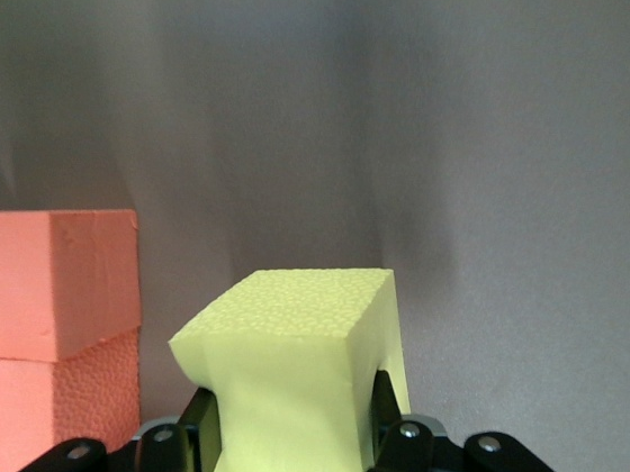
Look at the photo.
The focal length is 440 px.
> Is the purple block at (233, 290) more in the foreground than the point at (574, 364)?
Not in this picture.
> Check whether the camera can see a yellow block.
Yes.
